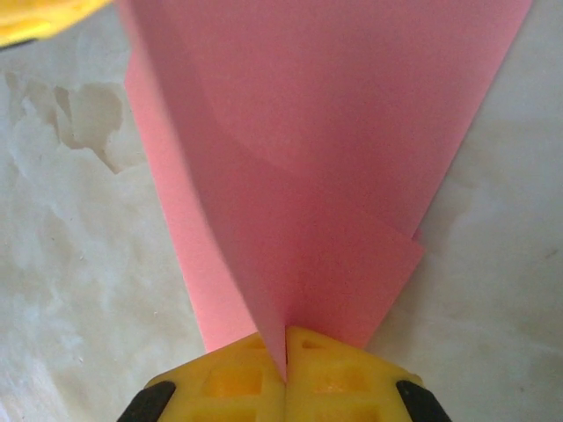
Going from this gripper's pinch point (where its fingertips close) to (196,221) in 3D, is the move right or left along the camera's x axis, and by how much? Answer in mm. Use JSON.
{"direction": "left", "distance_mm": 27}

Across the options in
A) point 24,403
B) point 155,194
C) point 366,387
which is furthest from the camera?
point 24,403

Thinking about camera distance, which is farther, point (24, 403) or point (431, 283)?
point (24, 403)

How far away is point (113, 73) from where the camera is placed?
0.117 m

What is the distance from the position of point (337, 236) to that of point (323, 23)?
0.051 meters

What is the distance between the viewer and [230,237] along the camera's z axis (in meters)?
0.100

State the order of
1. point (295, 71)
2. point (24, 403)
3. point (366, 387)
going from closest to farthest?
1. point (366, 387)
2. point (295, 71)
3. point (24, 403)

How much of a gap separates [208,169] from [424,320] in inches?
2.74

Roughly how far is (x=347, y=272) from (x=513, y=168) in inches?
1.62

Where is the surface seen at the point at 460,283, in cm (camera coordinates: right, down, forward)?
(3.8, 1.5, 7.4)

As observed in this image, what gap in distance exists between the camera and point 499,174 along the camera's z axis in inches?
2.70

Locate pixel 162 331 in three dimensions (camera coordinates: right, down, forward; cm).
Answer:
(-4.1, 4.0, 11.8)

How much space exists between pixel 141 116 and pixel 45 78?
2.23 inches

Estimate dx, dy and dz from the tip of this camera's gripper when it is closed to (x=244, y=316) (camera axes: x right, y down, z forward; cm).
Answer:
(-1.2, -0.5, 0.8)

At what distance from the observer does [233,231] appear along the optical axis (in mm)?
100

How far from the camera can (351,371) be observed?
0.070 meters

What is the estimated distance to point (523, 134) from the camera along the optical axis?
0.066m

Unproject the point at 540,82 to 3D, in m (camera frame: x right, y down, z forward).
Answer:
(0.048, -0.025, 0.064)

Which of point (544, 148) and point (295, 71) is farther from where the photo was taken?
point (295, 71)

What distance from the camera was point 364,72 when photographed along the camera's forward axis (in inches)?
3.06

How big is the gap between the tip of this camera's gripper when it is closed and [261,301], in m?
0.013

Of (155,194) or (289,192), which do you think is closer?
(289,192)

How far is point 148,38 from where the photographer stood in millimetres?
107

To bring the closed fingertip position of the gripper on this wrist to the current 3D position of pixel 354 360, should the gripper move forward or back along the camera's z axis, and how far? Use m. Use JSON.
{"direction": "back", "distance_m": 0.022}

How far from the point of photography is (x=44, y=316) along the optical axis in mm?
152

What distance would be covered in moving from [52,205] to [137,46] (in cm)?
7.6
